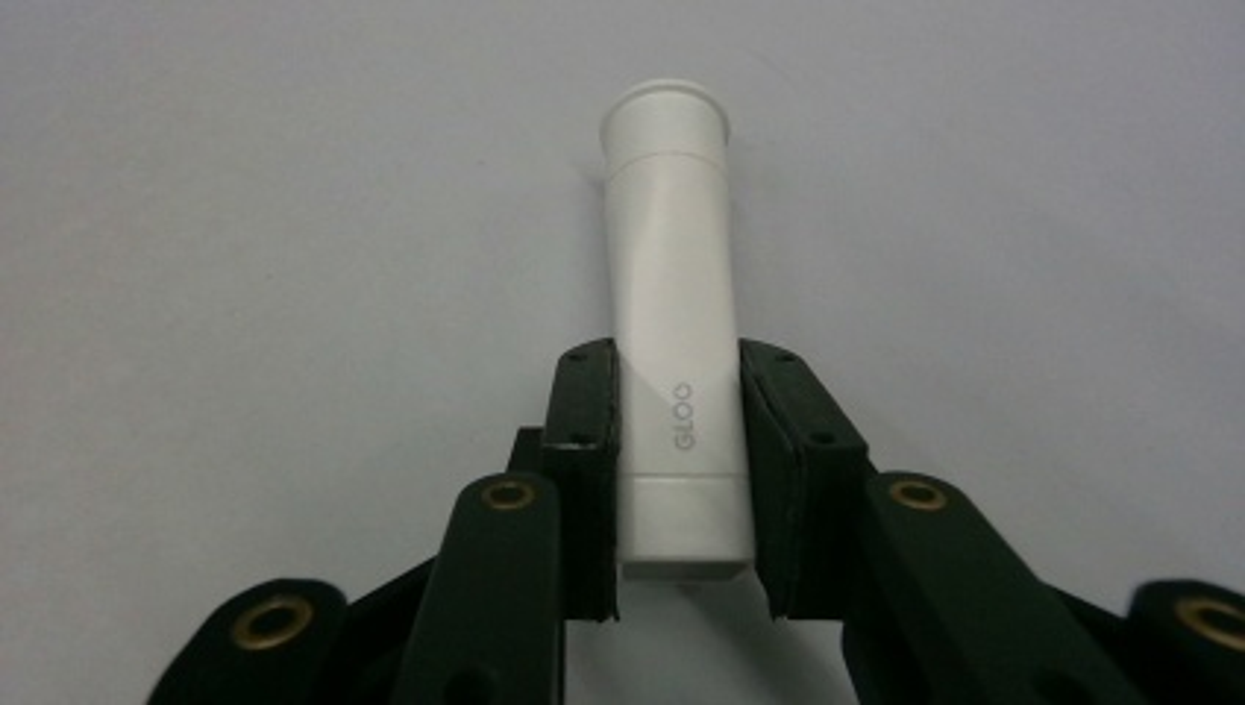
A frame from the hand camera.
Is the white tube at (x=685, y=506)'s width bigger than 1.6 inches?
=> no
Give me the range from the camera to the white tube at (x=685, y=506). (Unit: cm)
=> About 7.6 centimetres from the camera.
